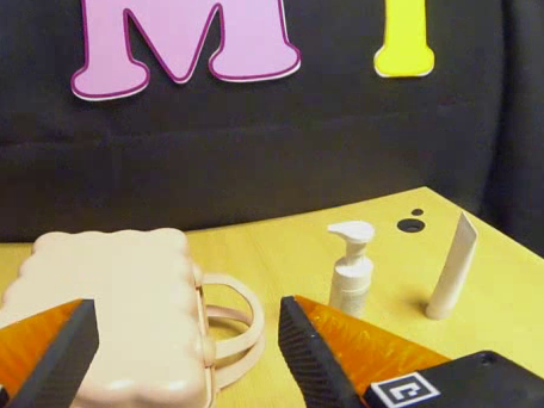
Operator: Report the depth value at point (316, 378).
Robot: 4.3 in
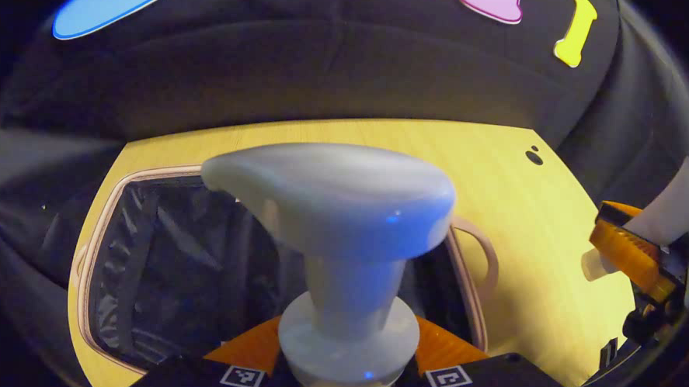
Operator: Report the depth value at point (534, 115).
Robot: 20.0 in
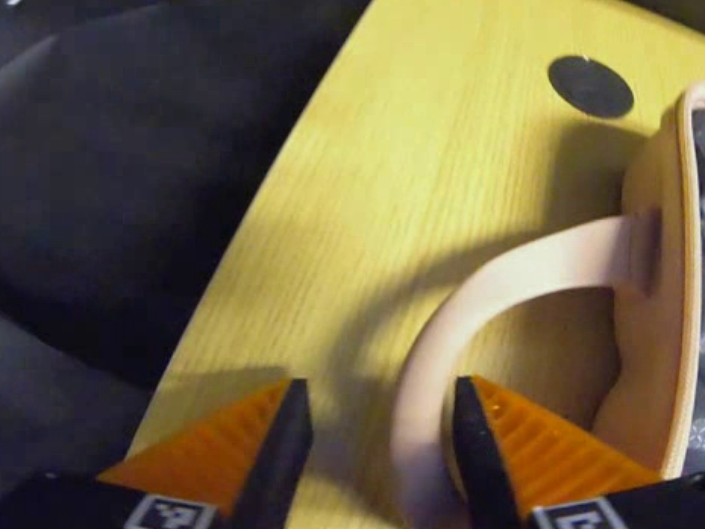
Operator: Report the depth value at point (632, 403).
Robot: 5.1 in
